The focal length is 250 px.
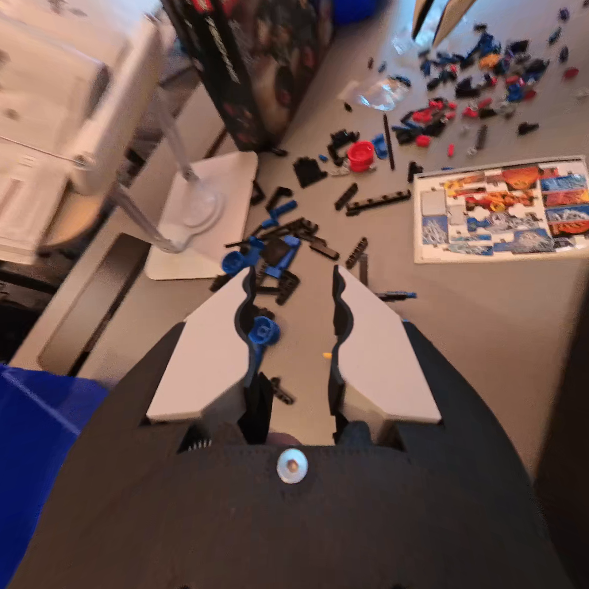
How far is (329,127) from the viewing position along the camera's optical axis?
36.5 centimetres

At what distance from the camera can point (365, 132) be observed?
33.7cm

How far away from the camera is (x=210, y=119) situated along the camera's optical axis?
0.484 metres

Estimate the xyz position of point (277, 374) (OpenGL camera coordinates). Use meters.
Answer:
(-0.018, -0.085, -0.264)

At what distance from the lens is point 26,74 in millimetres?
185

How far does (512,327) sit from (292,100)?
41.2 centimetres

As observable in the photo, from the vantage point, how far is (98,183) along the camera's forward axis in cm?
20.7

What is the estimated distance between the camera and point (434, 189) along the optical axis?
27.2cm

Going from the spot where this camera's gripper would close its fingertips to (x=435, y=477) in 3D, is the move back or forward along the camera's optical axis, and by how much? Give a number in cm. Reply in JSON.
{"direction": "back", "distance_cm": 10.4}

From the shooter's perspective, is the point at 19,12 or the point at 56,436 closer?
the point at 19,12

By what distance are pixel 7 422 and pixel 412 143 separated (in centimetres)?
59.0

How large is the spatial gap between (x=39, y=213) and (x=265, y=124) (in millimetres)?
282

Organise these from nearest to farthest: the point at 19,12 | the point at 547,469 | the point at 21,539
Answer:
the point at 547,469 < the point at 19,12 < the point at 21,539

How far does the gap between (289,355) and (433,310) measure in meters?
0.150

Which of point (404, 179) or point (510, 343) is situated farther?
point (404, 179)

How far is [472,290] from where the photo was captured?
0.228m

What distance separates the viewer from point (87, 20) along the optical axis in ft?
0.745

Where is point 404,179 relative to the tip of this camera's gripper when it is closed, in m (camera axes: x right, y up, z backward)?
(0.130, 0.120, -0.140)

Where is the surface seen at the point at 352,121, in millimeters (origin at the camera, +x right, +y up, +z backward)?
(82, 246, -352)

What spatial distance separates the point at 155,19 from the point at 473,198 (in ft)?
1.229

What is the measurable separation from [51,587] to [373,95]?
481 millimetres

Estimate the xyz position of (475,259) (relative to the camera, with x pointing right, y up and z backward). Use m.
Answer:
(0.173, 0.033, -0.236)

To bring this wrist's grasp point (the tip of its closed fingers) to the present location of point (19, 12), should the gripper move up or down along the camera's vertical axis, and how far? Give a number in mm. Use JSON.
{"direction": "up", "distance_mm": 217}

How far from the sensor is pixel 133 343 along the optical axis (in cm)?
35.0

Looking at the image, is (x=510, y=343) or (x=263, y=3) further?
(x=263, y=3)

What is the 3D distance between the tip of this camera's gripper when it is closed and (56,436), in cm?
42.8

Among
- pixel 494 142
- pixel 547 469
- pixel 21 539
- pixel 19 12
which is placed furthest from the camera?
pixel 21 539
